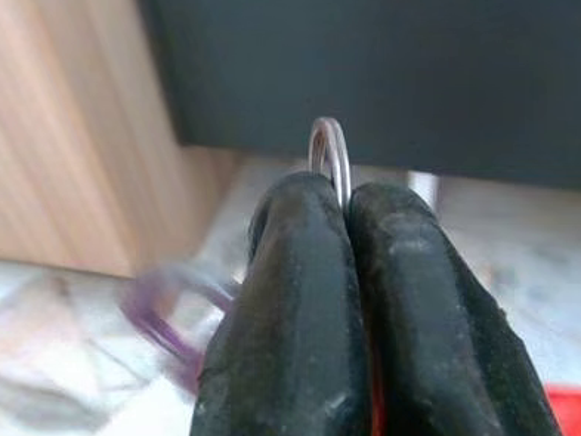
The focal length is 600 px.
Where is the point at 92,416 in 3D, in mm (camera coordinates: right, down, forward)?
(-284, 284, 872)

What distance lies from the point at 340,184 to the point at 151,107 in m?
0.778

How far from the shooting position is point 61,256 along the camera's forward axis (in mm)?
917

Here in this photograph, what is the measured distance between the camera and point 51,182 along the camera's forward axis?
77.6 cm

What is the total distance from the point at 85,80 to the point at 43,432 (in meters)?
0.505

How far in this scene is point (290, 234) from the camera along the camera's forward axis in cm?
7.0

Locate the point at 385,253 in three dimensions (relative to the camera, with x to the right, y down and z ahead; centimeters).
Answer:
(1.1, 0.4, 6.9)

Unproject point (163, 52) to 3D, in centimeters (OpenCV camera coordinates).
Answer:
(-16.7, -21.7, 78.7)

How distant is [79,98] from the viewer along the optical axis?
683mm

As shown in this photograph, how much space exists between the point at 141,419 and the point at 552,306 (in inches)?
25.25

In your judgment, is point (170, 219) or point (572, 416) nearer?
point (572, 416)

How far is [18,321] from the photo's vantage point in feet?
3.258

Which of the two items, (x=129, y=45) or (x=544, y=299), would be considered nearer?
(x=129, y=45)

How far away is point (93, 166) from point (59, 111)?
0.088 metres

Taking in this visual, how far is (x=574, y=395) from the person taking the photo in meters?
0.359

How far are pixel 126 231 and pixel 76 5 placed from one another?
301 mm

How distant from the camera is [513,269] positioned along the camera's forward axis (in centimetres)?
96.8

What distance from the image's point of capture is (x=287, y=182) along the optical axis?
8.6 cm

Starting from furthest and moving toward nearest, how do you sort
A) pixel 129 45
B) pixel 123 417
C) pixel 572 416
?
pixel 123 417
pixel 129 45
pixel 572 416

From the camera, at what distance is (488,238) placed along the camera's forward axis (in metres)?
1.015

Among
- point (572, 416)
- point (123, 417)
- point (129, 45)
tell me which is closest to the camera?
point (572, 416)

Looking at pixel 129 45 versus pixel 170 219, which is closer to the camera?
pixel 129 45
